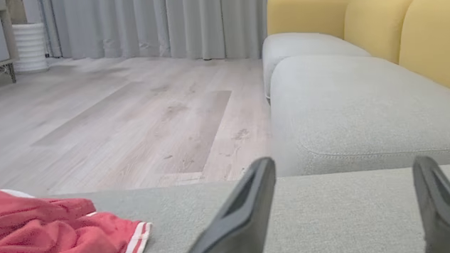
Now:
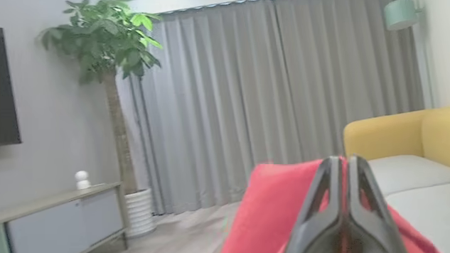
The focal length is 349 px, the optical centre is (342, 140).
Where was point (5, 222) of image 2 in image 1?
out of view
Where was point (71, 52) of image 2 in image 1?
out of view
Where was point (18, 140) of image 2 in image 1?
out of view
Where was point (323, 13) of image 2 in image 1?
out of view
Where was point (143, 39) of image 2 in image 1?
out of view
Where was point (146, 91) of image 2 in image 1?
out of view
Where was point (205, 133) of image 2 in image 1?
out of view
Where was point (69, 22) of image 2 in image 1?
out of view
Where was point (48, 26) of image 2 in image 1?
out of view
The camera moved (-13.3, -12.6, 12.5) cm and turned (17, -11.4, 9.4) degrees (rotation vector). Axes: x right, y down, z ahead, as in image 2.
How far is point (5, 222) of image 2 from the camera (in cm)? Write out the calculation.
Match in image 1: out of view, so can't triangulate
Depth ≈ 156.4 cm
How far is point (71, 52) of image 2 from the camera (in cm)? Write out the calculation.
Match in image 1: out of view, so can't triangulate
Depth ≈ 259.6 cm
